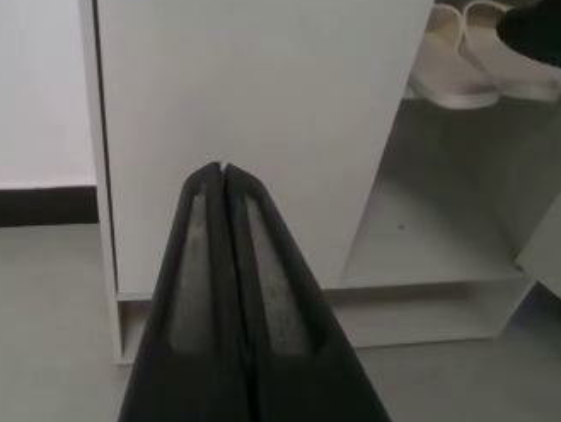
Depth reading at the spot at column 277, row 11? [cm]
around 38.0cm
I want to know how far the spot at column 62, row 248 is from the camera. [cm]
around 75.1cm
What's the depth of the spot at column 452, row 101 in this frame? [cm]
around 52.3cm
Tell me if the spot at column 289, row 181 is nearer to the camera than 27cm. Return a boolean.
false
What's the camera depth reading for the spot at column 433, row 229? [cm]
around 71.7cm
